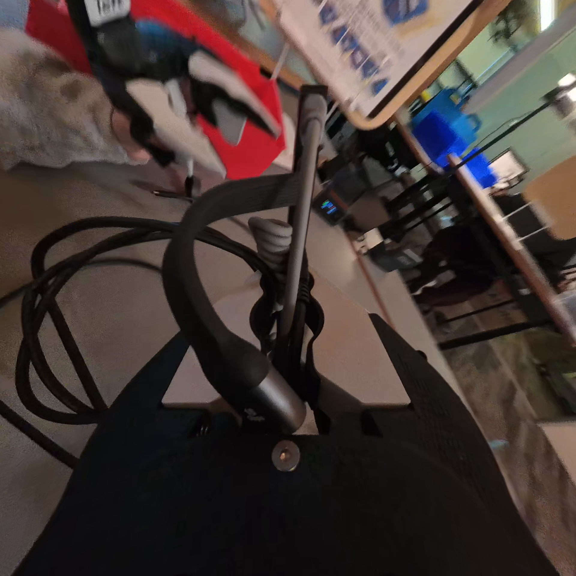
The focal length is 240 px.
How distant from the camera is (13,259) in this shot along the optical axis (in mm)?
211

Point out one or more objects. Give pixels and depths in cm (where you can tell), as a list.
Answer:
- grey cable [304, 199]
- poster [358, 40]: 43.5 cm
- black hub [311, 93]: 9.1 cm

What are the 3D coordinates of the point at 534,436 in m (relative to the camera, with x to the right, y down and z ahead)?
(2.742, 1.651, 2.689)

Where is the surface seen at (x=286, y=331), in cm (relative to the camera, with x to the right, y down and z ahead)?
(-0.1, 1.8, 9.8)

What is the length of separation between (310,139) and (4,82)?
0.940 feet

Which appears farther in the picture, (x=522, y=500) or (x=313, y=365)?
(x=522, y=500)

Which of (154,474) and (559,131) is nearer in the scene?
(154,474)

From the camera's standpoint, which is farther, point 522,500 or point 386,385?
point 522,500

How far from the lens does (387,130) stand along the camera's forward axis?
69.77 inches

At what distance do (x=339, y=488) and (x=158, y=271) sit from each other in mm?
292

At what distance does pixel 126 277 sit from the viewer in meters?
0.259

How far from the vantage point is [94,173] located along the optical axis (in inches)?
11.25

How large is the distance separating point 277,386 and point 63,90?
0.327 metres

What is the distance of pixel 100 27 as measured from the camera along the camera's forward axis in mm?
200

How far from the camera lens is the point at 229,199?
0.253 feet

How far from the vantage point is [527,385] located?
10.914 ft

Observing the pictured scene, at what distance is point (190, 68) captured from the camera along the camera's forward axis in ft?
0.690

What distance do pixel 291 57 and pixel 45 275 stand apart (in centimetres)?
96.7
